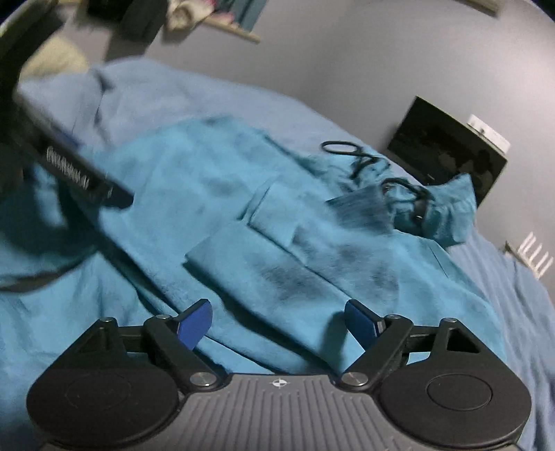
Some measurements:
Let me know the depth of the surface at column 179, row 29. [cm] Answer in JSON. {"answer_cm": 115.8}
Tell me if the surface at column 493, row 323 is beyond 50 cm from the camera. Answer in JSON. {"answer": false}
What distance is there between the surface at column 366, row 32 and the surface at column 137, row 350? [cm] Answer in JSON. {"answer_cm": 258.6}
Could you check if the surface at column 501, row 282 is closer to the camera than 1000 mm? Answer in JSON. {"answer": true}
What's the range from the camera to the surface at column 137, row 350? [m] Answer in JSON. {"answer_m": 0.082}
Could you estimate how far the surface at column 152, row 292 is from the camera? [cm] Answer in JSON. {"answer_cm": 16.3}
